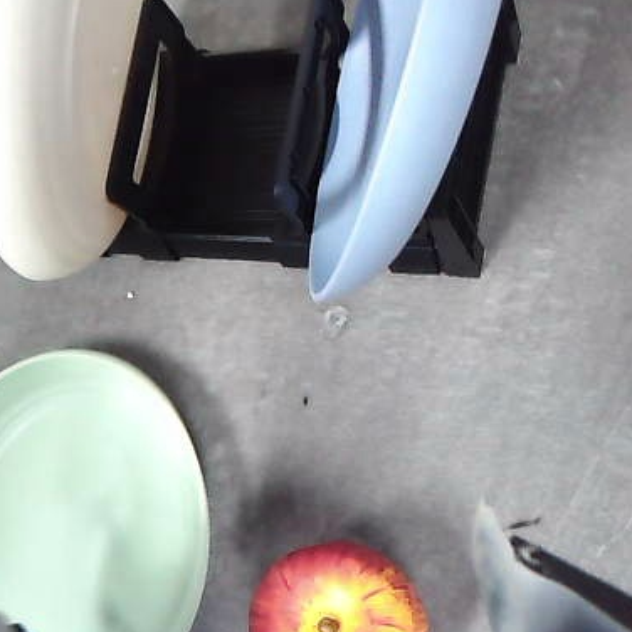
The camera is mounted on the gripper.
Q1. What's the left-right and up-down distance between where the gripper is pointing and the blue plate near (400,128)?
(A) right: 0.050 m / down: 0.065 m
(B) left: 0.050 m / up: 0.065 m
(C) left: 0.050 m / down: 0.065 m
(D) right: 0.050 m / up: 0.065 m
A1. (D)

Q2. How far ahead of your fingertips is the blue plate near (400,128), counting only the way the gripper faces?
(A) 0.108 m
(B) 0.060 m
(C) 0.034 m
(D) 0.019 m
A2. (A)

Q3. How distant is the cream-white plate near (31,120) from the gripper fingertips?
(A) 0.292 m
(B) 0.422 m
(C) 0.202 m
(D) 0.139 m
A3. (C)

